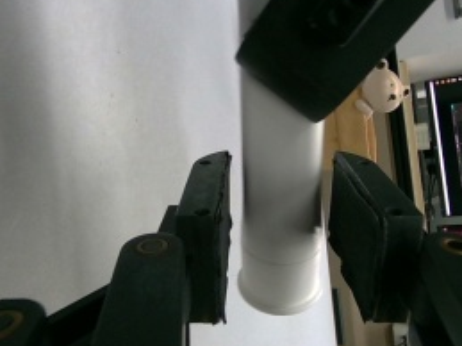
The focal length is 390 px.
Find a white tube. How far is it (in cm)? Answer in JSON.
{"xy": [282, 140], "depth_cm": 8.1}
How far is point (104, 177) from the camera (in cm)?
13.9
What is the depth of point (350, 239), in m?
0.080
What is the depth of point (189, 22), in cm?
21.2
